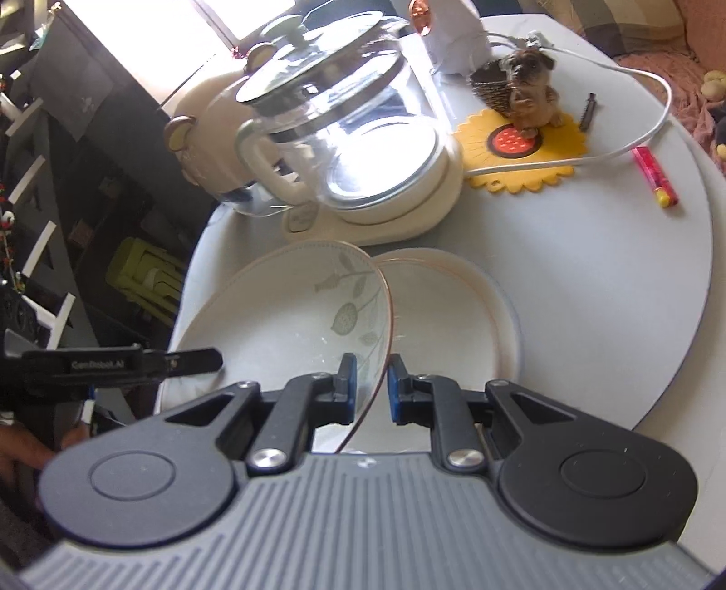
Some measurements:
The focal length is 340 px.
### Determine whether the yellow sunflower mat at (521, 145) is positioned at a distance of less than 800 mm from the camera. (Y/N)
Y

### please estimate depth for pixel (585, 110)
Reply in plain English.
318 mm from the camera.

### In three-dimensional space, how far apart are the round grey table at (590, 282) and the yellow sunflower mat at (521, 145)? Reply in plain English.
roughly 190 mm

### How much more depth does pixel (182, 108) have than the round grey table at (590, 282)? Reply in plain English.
Roughly 156 mm farther from the camera.

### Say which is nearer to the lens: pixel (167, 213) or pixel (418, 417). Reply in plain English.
It's pixel (418, 417).

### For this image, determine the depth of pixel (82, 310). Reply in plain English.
It's about 1149 mm away.

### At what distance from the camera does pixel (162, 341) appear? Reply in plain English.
The camera is 1716 mm from pixel (162, 341).

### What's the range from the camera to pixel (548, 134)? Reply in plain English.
About 329 mm.

